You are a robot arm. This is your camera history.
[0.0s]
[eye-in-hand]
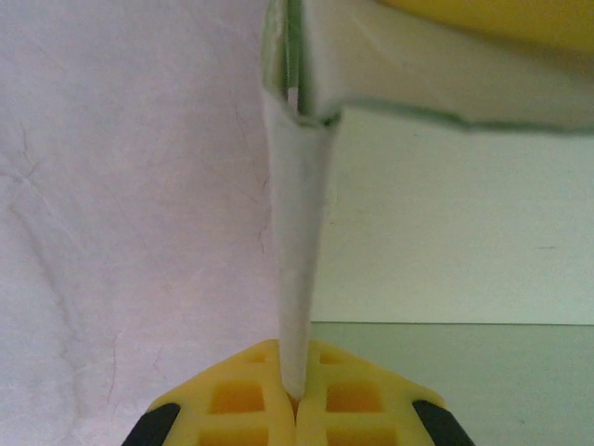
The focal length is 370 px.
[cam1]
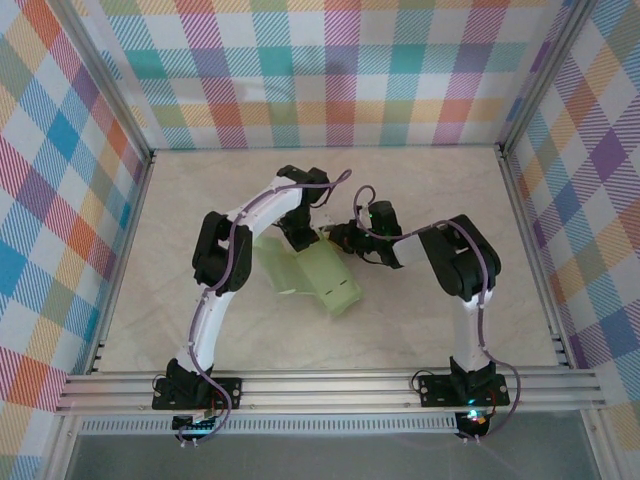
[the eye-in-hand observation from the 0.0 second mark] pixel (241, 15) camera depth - 7.8 cm
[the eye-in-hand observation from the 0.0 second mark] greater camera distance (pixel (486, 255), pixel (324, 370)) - pixel (486, 255)
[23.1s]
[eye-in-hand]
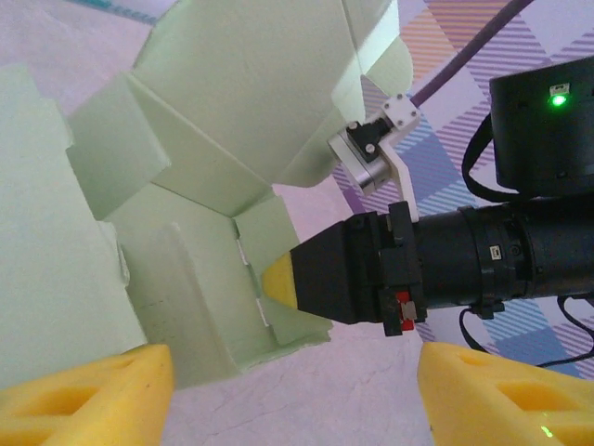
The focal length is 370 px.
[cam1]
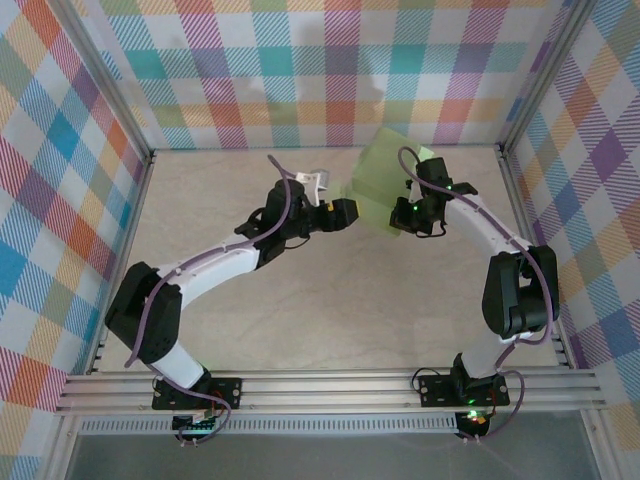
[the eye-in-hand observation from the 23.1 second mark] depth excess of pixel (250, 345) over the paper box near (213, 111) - 3.5 cm
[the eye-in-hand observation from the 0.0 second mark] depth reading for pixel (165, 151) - 9.3 cm
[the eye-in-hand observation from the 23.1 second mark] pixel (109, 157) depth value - 14.5 cm
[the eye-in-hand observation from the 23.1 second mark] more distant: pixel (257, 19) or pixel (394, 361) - pixel (394, 361)
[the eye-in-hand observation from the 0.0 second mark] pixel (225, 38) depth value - 8.0 cm
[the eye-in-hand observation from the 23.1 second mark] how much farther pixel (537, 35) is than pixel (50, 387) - 42.5 cm
